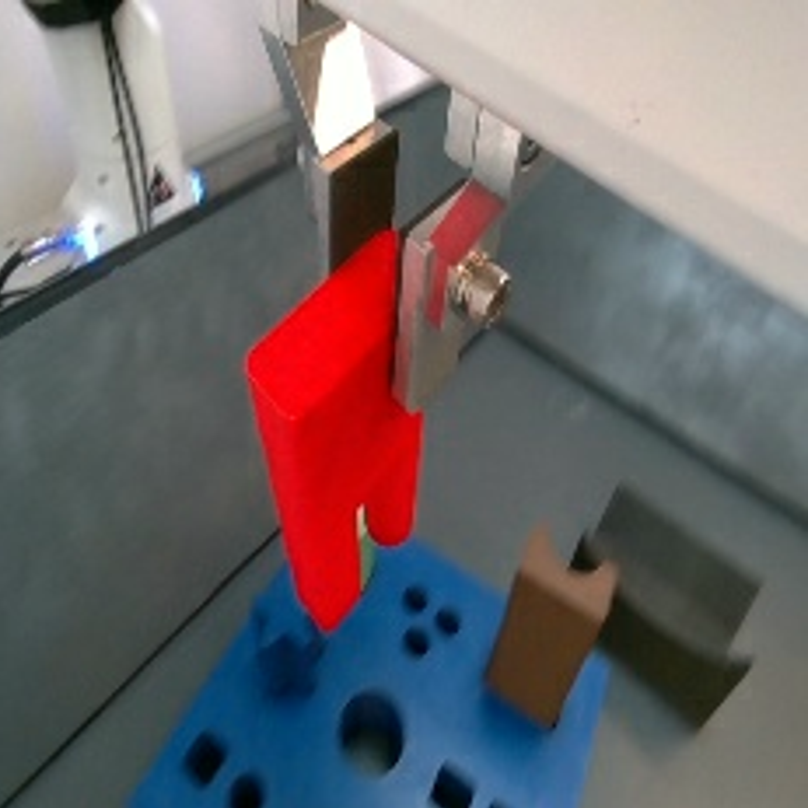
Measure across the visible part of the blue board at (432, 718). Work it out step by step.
True size ~ 26.7 cm
Edge pixels: (187, 718), (596, 718)
Size in the image = 596 - 187 = 409 px
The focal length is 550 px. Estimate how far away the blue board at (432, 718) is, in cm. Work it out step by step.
Depth = focal length * true size / size in the image = 550 * 26.7 / 409 = 35.9 cm
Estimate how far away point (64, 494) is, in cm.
39.5
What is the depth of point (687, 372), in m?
0.56
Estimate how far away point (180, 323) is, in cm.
45.1
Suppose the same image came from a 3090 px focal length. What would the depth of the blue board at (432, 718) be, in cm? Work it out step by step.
Depth = focal length * true size / size in the image = 3090 * 26.7 / 409 = 201.7 cm
